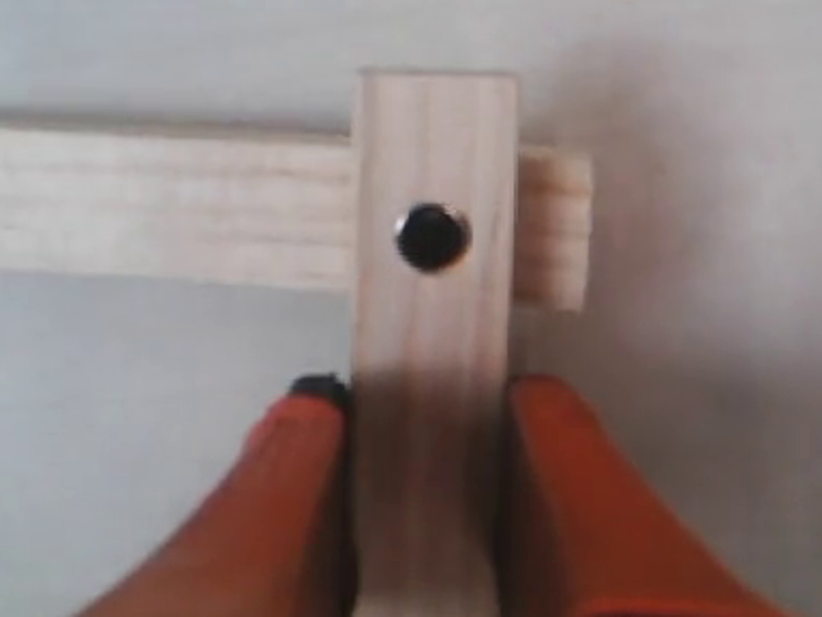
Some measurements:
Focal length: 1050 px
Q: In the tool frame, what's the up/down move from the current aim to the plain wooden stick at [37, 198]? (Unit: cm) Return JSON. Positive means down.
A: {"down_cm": -2.6}
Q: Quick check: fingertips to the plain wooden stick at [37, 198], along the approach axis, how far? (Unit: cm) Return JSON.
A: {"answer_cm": 1.4}
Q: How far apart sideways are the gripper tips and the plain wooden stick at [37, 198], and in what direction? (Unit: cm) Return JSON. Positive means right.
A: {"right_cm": -4.6}
